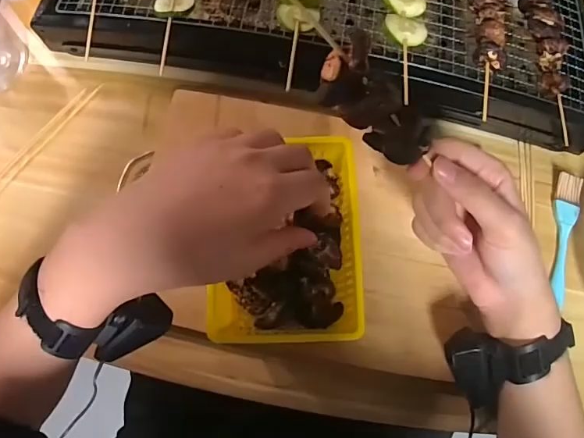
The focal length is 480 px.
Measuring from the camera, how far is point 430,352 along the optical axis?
0.405m

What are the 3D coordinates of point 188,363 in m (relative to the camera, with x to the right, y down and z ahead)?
(-0.085, 0.124, 0.392)

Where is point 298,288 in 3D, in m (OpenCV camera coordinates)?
(0.006, 0.054, 0.374)

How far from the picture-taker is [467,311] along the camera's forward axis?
413 mm

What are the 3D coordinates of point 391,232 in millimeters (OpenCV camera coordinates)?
(90, 13, 426)

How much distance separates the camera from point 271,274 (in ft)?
1.233

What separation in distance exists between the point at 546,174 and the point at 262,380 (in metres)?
0.358

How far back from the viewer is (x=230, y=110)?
0.444m

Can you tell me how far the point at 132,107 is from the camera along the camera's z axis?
46.0cm

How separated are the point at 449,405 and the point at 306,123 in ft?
0.965

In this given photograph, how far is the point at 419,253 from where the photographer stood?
1.394ft

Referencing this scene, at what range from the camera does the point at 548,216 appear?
1.504 ft

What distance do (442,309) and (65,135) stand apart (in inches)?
15.96

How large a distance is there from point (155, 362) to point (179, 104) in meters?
0.244

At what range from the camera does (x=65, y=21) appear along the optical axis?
1.409 feet

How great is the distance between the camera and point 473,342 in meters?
0.362
